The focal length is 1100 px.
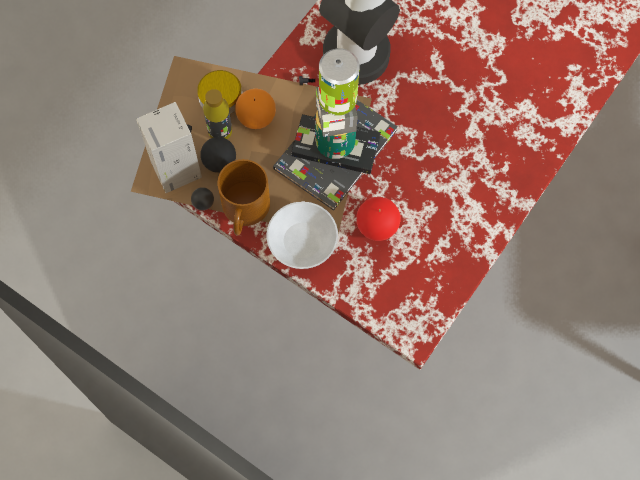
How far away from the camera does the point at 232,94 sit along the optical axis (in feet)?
6.856

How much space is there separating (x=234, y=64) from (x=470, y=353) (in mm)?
1035

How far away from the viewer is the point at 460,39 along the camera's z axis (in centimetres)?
217.2

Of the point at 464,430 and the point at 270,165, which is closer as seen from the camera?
the point at 270,165

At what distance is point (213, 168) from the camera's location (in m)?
2.031

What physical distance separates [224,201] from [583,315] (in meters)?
1.246

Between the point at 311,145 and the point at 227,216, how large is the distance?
0.676 feet

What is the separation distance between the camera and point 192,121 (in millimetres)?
2109

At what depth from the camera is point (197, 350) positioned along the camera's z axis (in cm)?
279.7

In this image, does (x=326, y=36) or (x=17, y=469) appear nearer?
(x=326, y=36)

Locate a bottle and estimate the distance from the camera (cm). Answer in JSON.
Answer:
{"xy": [217, 115], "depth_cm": 199.7}

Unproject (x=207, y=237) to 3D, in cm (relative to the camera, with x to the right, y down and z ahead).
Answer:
(-29.7, -0.7, 290.0)

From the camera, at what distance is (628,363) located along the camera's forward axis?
2.791 meters

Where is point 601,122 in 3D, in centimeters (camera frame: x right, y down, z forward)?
(77.4, -32.3, 301.8)

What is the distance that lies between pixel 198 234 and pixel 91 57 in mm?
616

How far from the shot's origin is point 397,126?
2.091 meters

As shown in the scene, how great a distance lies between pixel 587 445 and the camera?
8.927ft

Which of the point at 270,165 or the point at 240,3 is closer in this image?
the point at 270,165
